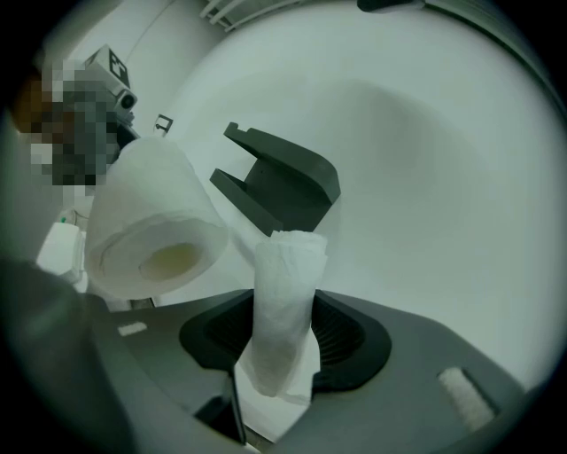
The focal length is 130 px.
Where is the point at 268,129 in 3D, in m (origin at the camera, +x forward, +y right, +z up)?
(0.238, -0.033, 0.194)

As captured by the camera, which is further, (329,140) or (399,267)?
(329,140)

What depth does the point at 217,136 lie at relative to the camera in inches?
12.26

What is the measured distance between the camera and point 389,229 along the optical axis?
14.5 centimetres

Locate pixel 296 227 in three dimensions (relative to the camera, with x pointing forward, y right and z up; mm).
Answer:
(199, 17, -4)

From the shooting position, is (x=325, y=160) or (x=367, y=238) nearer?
(x=325, y=160)

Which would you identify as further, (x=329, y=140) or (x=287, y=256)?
(x=329, y=140)

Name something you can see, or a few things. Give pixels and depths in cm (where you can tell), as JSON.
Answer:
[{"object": "full white toilet paper roll", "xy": [155, 230]}, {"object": "dark grey paper holder", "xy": [284, 182], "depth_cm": 21.4}]

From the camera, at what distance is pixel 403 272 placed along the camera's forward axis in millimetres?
132

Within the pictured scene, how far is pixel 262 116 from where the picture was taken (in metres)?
0.247

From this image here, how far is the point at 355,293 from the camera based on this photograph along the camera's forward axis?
0.158 m

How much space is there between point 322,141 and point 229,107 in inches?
13.07

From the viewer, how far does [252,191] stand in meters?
0.242

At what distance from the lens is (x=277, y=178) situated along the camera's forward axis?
0.221m

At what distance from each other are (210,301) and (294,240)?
0.207 feet

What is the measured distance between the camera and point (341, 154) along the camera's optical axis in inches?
6.94

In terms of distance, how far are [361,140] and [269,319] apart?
24.0cm

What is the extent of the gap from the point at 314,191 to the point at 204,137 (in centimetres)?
40.6
